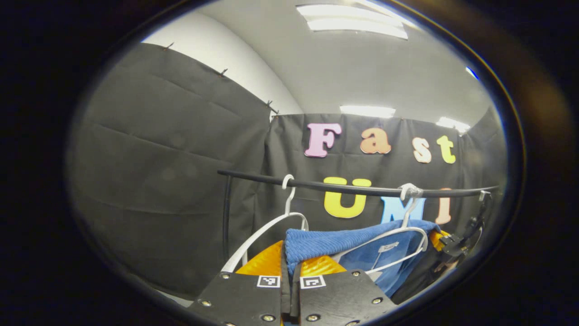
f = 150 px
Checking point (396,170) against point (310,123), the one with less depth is point (396,170).
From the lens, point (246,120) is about 1068mm away.
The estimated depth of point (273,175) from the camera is 1057mm.
